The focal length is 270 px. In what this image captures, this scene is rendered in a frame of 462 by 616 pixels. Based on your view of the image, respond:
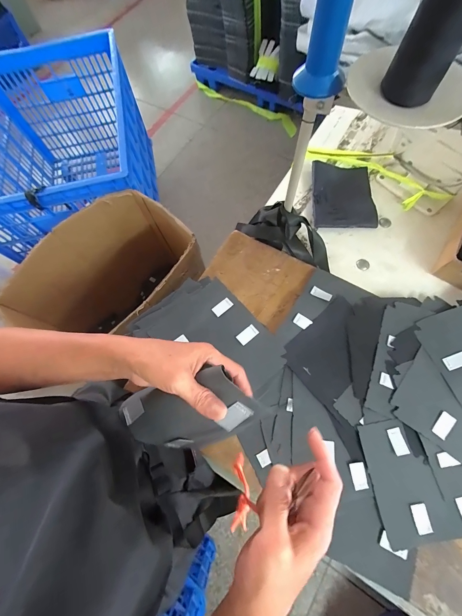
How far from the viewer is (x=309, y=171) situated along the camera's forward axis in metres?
0.624

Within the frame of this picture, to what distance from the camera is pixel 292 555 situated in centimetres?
19.3

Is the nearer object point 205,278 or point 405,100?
point 405,100

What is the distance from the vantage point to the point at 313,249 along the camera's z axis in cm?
53.8

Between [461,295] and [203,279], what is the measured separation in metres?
0.489

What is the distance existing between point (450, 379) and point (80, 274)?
118.1 centimetres

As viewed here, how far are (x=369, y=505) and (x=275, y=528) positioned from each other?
11.55 inches

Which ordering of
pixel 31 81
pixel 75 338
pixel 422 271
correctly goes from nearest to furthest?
pixel 75 338
pixel 422 271
pixel 31 81

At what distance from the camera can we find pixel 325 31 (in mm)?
267

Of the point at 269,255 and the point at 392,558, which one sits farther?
the point at 269,255

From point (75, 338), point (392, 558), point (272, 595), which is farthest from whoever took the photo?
point (392, 558)

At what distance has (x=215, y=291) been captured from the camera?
0.494 meters

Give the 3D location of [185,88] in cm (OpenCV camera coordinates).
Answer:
(-36.5, -176.6, 215.6)

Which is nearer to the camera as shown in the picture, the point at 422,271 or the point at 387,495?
the point at 387,495

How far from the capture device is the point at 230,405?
0.796 feet

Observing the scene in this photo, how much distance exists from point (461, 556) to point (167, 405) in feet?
1.544

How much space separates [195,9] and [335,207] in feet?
6.432

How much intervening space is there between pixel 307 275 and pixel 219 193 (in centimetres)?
159.4

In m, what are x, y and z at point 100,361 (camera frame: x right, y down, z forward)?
(-0.127, 0.052, 0.261)

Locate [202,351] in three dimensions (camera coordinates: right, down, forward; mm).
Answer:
(-27, 42, 255)

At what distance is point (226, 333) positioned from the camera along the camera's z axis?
0.467m

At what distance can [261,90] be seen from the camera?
1741 millimetres

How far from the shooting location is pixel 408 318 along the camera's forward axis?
47.7cm
